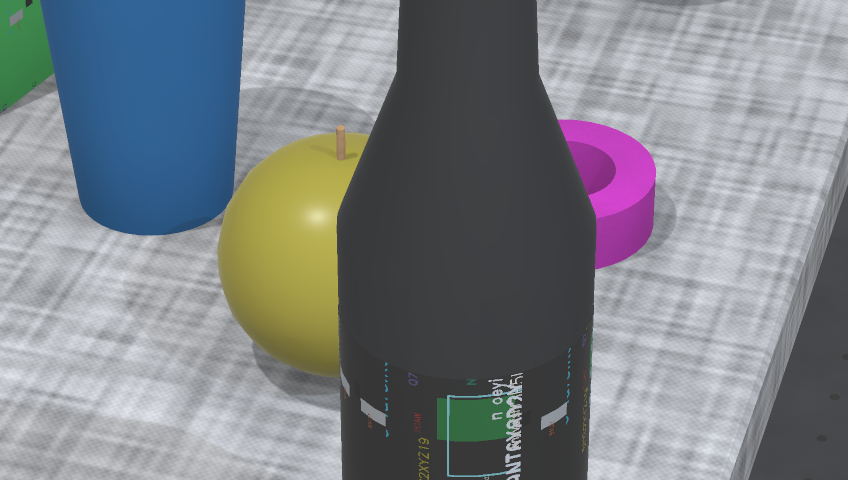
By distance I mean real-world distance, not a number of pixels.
(1) how far pixel (x=249, y=22) from pixel (x=582, y=137)
Solution: 15.2 centimeters
(2) what depth is pixel (x=195, y=172) at
Solution: 90.5 centimeters
(3) Depth to pixel (x=582, y=137), please.
Solution: 92.6 centimeters
(4) How far is pixel (x=638, y=133) from me, looking through this camera?
Solution: 96.2 centimeters
(5) What's the z-distance of pixel (x=568, y=243) from the camera?
Solution: 66.3 centimeters
(6) Need to know how much deeper pixel (x=249, y=22) is than pixel (x=285, y=162).
Solution: 18.8 centimeters
